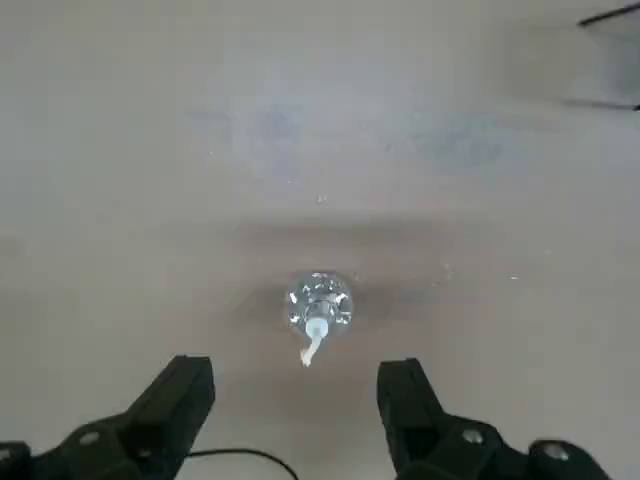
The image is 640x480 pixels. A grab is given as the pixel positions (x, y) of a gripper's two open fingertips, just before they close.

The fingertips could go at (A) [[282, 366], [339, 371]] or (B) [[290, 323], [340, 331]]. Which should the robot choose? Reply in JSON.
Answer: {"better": "B", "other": "misses"}

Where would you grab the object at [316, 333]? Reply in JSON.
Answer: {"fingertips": [[296, 334], [333, 337]]}

